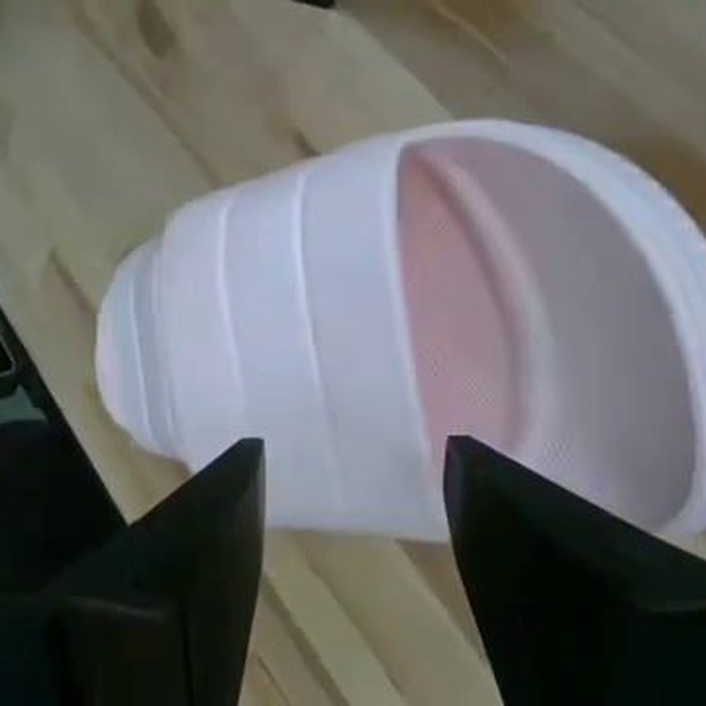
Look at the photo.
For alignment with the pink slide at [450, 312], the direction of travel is right.
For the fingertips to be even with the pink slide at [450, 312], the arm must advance 5.2 cm.
